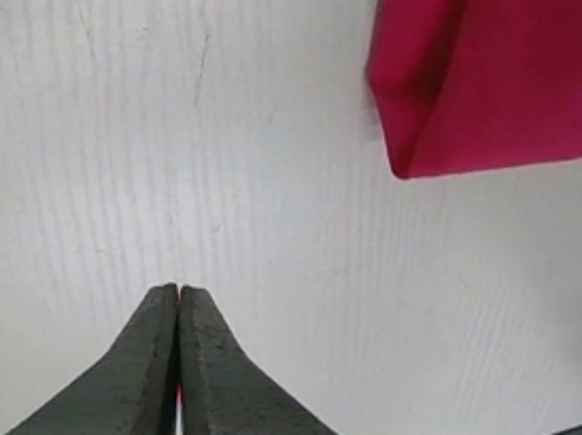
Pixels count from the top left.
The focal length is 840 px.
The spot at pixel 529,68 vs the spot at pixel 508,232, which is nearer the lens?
For the spot at pixel 529,68 versus the spot at pixel 508,232, closer to the camera is the spot at pixel 529,68.
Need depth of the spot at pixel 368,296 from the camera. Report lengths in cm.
The distance between the lens and the spot at pixel 368,296 is 34.2 centimetres.
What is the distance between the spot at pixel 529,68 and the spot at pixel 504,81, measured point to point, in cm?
The 3D distance between the spot at pixel 529,68 and the spot at pixel 504,81 comes to 0.8 centimetres.
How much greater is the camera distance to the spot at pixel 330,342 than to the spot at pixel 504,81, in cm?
The spot at pixel 330,342 sits deeper in the scene than the spot at pixel 504,81, by 9.6 centimetres.
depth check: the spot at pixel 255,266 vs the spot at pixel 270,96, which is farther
As for the spot at pixel 255,266 and the spot at pixel 270,96, the farther away is the spot at pixel 255,266.
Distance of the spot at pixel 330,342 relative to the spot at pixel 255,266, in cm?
As the crow flies, the spot at pixel 255,266 to the spot at pixel 330,342 is 6.4 centimetres.
